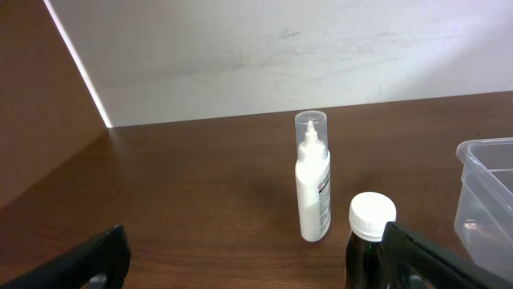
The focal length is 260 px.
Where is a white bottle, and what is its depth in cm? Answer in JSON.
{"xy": [313, 164], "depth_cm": 24.5}
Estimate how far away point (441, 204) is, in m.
0.310
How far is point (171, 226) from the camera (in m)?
0.355
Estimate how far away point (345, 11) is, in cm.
51.4
